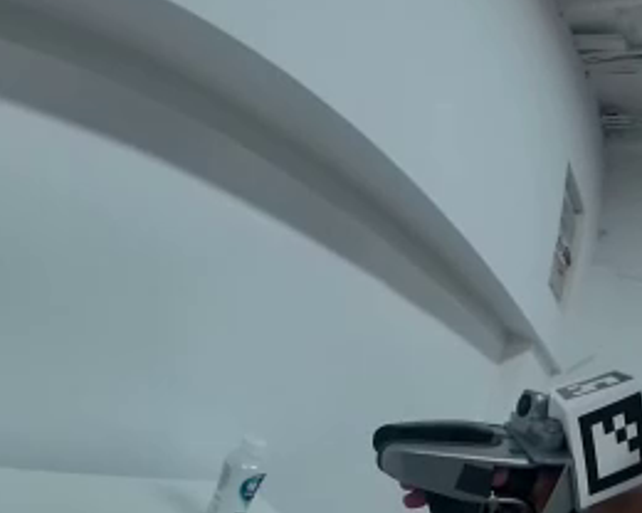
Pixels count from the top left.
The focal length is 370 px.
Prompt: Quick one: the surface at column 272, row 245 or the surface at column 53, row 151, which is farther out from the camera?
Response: The surface at column 272, row 245.

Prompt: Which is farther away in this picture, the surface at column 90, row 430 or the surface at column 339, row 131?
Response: The surface at column 339, row 131.

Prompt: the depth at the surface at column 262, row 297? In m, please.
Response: About 0.777 meters.

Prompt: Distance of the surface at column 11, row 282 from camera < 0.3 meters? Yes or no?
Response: No.

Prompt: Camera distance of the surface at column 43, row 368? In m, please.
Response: About 0.458 meters.

